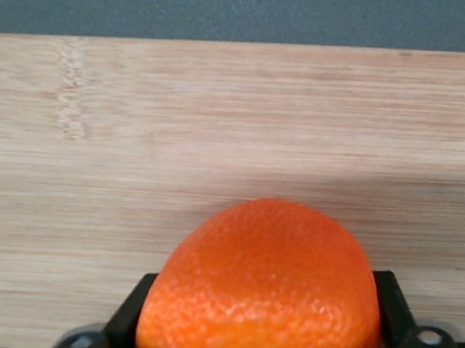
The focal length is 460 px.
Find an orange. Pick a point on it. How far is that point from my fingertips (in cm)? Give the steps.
Where the fingertips would meet: at (270, 311), depth: about 16.4 cm
Orange: at (261, 321), depth: about 10.4 cm
Forward = object depth - fingertip depth = 10.4 - 16.4 = -6.0 cm
Right of the fingertips: about 0.2 cm
Down from the fingertips: about -2.0 cm
Straight-line distance = sqrt(forward^2 + right^2 + down^2) = sqrt((-6.0)^2 + 0.2^2 + (-2.0)^2) = 6.3 cm
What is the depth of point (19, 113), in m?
0.161
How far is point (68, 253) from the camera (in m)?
0.167
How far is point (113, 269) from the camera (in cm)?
16.8
